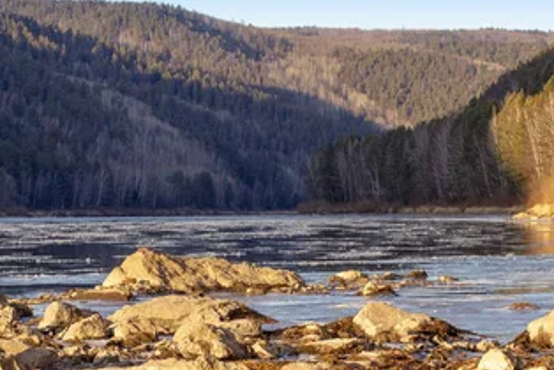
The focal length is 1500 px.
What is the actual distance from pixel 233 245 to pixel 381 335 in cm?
3598

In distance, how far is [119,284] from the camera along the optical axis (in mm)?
31467

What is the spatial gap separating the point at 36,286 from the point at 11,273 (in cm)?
496

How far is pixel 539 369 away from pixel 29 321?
10902 mm

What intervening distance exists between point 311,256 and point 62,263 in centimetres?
771

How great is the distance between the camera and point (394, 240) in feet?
197

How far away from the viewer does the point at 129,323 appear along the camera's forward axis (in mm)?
21347

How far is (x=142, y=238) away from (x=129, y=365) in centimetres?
4916

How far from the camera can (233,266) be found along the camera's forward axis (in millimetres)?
32323

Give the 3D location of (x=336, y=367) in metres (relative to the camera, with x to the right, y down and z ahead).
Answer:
(0.66, 2.05, 16.74)

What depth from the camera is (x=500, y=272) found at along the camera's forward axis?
115 ft

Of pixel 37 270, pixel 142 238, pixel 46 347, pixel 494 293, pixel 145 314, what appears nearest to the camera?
pixel 46 347

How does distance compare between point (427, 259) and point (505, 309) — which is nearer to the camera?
point (505, 309)

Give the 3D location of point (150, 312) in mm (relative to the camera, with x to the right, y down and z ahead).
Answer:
(-1887, 1913, 22323)

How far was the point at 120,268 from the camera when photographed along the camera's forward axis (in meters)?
32.6

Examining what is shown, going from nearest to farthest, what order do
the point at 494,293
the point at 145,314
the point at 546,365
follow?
1. the point at 546,365
2. the point at 145,314
3. the point at 494,293

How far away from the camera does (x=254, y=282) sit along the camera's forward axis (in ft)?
103

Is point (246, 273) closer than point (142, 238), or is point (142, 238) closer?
point (246, 273)

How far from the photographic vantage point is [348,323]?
2111cm

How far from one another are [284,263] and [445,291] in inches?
505

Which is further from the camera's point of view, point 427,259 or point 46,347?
point 427,259

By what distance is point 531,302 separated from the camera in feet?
84.6

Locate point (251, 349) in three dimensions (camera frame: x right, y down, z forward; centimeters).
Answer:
(-31, 201, 1821)
